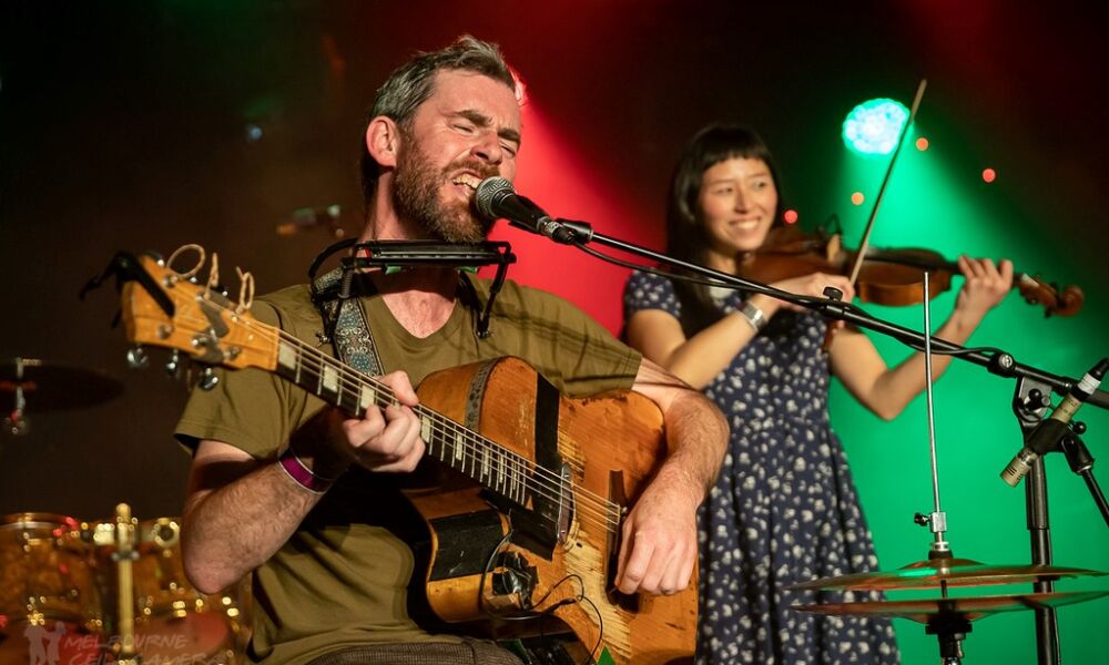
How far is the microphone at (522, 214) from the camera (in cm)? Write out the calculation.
Edge pixels: (482, 181), (566, 243)
Real size across the line of sight ≈ 19.9 cm
Size in the image = √((566 - 482)² + (243 - 181)²) = 104 px
Focal length ≈ 1100 px
Distance from the camera = focal length × real size / size in the image = 1100 × 19.9 / 104 = 210.5 cm
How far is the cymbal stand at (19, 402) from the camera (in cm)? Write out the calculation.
Edge pixels: (24, 358), (10, 434)
Real size across the line of sight ≈ 24.9 cm
Size in the image = √((24 - 10)² + (434 - 358)²) = 77 px
Distance from the camera = focal length × real size / size in the image = 1100 × 24.9 / 77 = 355.7 cm
